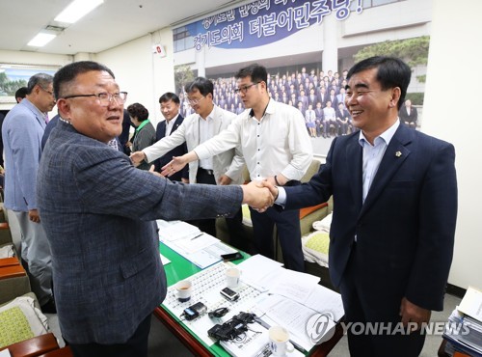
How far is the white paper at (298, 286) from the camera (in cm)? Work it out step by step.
Opposite edges: (278, 277), (316, 289)
Physical span ≈ 20.4 cm
Span in the image = √((316 − 278)² + (289 − 277)²) = 40 px
Focal length ≈ 290 px
Depth = focal length × physical span / span in the image = 290 × 20.4 / 40 = 147.9 cm
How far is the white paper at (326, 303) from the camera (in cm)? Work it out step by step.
Opposite edges: (309, 295), (344, 314)
Physical span ≈ 19.1 cm
Span in the image = √((344 − 309)² + (314 − 295)²) = 40 px
Depth = focal length × physical span / span in the image = 290 × 19.1 / 40 = 138.5 cm
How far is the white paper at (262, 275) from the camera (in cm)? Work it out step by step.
Opposite edges: (237, 265), (274, 284)
Physical span ≈ 23.8 cm
Span in the image = √((274 − 237)² + (284 − 265)²) = 42 px
Depth = focal length × physical span / span in the image = 290 × 23.8 / 42 = 164.3 cm
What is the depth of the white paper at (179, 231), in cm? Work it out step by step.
Opposite edges: (158, 231), (200, 232)
Physical span ≈ 32.6 cm
Span in the image = √((200 − 158)² + (232 − 231)²) = 42 px
Depth = focal length × physical span / span in the image = 290 × 32.6 / 42 = 225.1 cm
